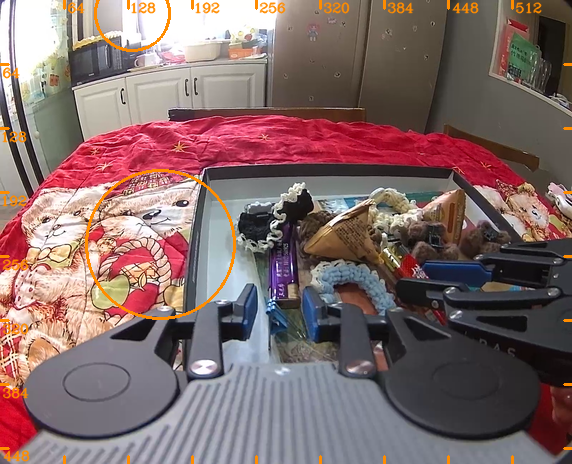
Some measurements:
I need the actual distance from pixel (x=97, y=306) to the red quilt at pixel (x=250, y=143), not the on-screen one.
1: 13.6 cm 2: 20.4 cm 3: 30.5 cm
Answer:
3
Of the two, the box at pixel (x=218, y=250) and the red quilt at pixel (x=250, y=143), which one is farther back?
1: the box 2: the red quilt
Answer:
2
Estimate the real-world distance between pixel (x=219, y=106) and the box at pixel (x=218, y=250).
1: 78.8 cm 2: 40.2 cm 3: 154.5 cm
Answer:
3
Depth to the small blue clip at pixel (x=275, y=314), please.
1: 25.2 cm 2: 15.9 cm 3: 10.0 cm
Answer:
2
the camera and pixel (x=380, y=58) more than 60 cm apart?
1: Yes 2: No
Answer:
1
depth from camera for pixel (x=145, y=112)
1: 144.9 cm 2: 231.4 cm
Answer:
1
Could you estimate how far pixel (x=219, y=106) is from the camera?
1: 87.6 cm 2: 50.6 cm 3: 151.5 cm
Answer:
3
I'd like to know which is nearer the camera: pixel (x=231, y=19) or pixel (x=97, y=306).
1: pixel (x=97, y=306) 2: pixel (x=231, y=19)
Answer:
1
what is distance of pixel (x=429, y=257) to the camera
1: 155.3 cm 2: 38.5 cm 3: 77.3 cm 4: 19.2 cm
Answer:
4
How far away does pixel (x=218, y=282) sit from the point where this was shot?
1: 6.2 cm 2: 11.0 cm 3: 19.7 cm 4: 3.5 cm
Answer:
3
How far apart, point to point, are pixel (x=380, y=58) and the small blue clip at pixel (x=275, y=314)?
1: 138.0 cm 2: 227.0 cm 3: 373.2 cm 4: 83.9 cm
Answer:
1
